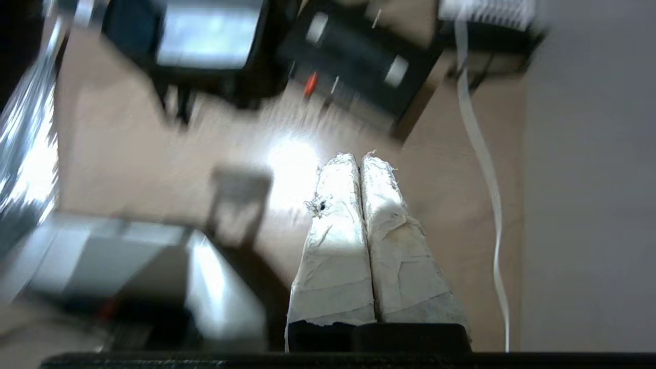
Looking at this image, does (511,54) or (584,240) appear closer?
(584,240)

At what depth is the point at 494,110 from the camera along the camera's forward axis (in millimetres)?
750

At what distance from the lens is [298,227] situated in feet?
2.458

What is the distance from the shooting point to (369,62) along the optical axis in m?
0.622

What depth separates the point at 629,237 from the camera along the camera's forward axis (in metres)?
0.457

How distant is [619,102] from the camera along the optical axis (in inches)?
19.12

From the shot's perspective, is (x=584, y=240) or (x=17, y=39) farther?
(x=17, y=39)

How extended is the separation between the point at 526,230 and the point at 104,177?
0.966m

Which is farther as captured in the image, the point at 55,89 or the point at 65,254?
the point at 55,89

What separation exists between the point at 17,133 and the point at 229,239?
560mm

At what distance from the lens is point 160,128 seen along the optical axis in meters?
0.781

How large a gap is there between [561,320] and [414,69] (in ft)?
1.731

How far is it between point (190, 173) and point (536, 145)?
765 mm

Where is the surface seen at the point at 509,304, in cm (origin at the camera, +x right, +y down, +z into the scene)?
(39.9, 25.6, 72.0)

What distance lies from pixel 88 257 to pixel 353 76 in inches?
21.49

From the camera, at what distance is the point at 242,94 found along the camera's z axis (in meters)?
0.719

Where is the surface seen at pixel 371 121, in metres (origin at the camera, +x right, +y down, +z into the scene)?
(0.091, -0.138, 0.687)

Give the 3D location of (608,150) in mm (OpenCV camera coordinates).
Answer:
(431, -58, 500)

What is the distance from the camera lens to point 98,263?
1.714ft

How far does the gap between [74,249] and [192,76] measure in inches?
14.45

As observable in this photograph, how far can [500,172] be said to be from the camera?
0.737 m
